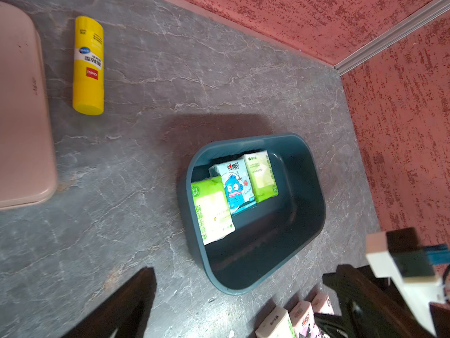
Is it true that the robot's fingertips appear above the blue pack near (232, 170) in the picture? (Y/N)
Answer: N.
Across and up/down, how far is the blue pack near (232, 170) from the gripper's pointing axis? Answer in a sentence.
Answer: Shift 19mm left and 39mm down.
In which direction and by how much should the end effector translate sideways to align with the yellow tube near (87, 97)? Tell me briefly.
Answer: Probably 159mm left.
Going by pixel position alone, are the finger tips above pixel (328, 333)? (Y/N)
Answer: Y.
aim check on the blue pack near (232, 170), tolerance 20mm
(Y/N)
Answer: N.
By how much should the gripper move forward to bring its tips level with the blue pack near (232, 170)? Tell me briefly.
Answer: 179mm in the pointing direction.
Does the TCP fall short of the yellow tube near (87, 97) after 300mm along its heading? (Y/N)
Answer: N.
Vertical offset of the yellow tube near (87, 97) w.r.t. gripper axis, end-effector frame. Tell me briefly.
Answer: Target offset 61mm up.
